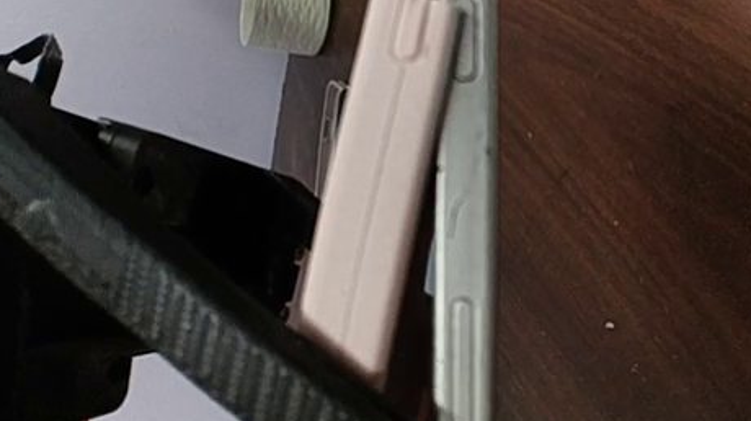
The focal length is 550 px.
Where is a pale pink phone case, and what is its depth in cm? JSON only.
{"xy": [351, 292], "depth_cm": 6.1}
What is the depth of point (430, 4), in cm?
6.5
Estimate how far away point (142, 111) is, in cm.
72.7
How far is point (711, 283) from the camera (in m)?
0.194
